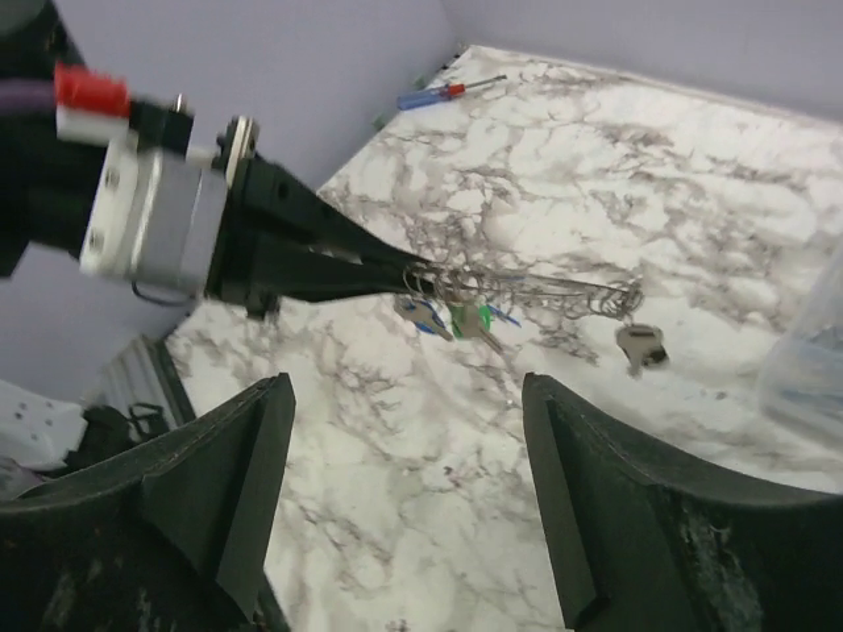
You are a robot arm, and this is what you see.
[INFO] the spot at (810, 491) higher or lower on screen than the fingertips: lower
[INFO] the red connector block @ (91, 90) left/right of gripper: left
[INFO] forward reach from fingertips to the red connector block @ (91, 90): 6.7 cm
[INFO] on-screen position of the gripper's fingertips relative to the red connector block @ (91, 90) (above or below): below
